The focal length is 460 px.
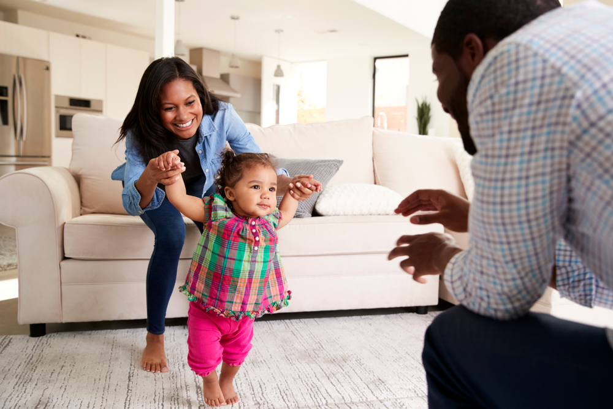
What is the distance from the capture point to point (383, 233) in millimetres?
2117

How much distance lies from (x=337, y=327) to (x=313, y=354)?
0.34 m

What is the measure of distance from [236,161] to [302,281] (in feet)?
2.71

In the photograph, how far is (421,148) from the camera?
281 cm

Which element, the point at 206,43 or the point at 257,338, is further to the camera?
the point at 206,43

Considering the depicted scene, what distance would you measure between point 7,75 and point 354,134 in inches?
174

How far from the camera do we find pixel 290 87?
9.12 metres

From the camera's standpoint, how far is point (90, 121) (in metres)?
2.35

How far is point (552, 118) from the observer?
1.70 feet

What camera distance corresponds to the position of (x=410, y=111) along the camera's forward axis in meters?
7.73

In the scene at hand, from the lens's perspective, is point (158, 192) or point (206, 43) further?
point (206, 43)

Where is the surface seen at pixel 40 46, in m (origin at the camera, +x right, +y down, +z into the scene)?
(-3.13, -1.86, 5.45)

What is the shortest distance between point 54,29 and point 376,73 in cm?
513

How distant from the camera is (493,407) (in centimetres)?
66

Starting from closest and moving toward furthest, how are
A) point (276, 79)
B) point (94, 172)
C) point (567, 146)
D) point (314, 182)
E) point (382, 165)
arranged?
point (567, 146)
point (314, 182)
point (94, 172)
point (382, 165)
point (276, 79)

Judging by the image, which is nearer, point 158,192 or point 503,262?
point 503,262

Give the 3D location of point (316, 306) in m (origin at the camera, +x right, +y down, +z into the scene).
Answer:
(0.04, 0.46, 2.11)

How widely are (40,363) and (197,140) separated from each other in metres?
0.95

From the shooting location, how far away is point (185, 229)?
1.78 meters

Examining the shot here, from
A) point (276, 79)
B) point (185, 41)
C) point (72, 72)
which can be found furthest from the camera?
point (276, 79)

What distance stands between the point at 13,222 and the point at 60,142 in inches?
174

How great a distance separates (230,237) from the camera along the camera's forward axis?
4.47ft

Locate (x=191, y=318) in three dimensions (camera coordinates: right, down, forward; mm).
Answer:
(-339, 337, 1366)
